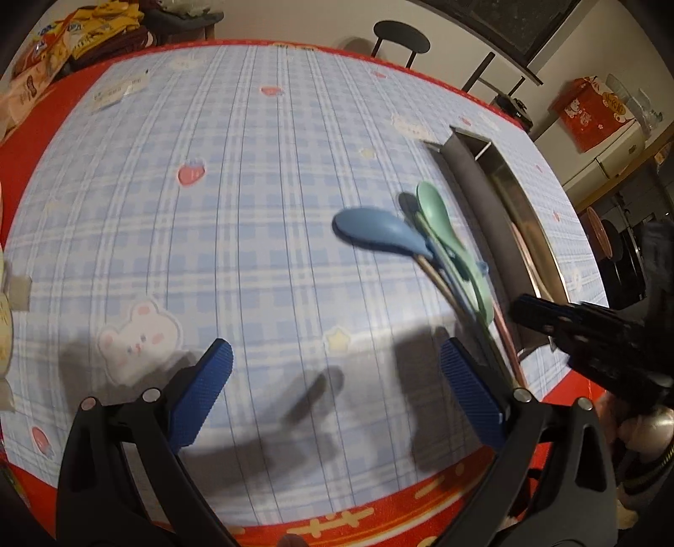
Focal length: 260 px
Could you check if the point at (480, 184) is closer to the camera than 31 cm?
yes

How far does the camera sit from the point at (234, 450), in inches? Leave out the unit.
4.8

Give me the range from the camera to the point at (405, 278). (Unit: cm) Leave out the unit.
20.4

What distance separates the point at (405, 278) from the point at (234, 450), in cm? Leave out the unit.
17.7

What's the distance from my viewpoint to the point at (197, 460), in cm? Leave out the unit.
11.0

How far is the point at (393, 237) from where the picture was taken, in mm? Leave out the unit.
197

